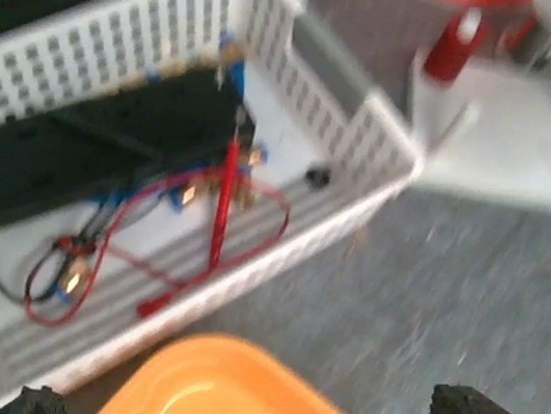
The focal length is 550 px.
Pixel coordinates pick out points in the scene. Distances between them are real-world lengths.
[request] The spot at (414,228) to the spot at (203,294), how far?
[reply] Roughly 20.0 centimetres.
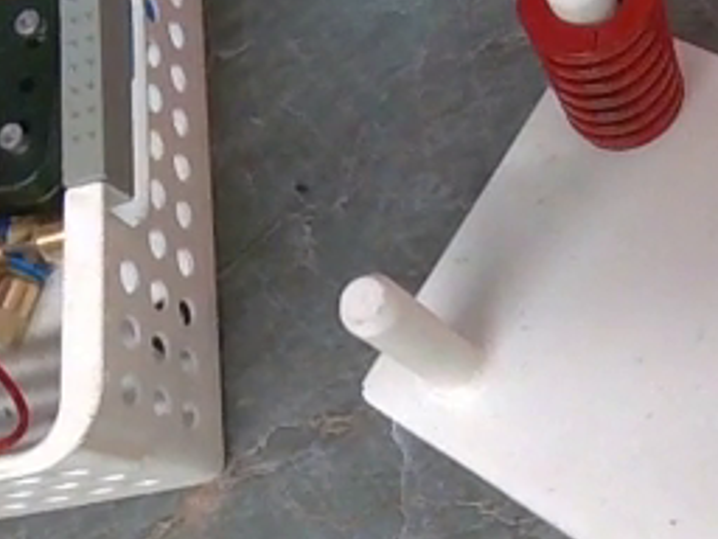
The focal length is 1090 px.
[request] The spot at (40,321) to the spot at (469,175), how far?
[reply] Roughly 14.4 centimetres.
